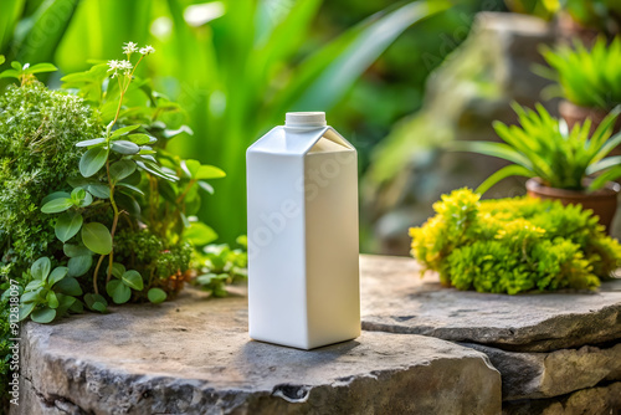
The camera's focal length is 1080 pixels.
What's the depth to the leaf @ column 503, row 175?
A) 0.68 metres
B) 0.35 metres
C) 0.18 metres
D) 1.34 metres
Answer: D
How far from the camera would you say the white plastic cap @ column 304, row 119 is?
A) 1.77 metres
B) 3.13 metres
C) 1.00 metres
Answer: C
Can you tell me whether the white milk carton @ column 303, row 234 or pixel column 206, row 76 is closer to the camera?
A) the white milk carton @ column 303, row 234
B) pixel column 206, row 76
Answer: A
